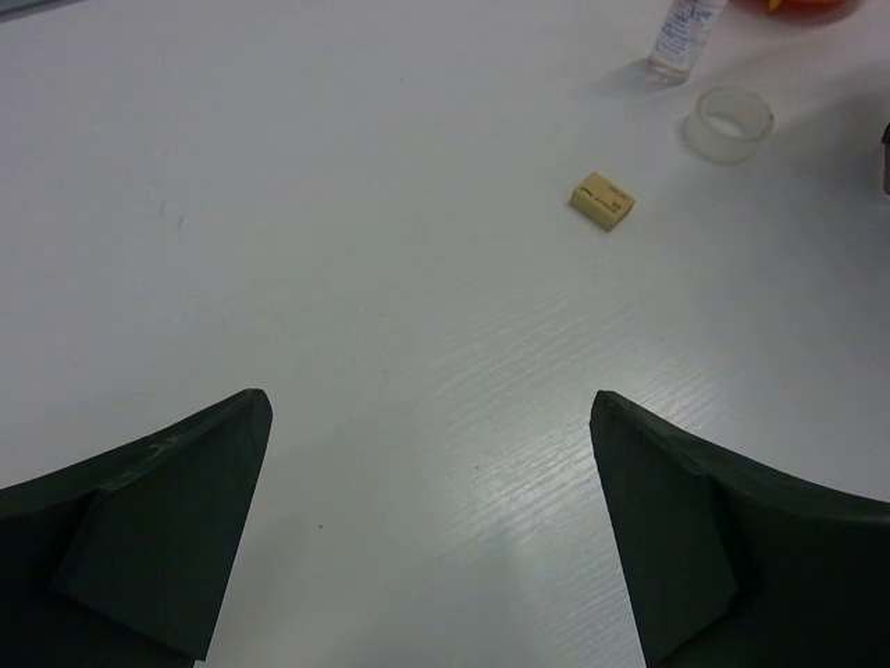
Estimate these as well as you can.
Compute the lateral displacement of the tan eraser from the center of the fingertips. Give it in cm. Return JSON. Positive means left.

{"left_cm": -9.6}

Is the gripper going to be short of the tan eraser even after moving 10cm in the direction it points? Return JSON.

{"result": true}

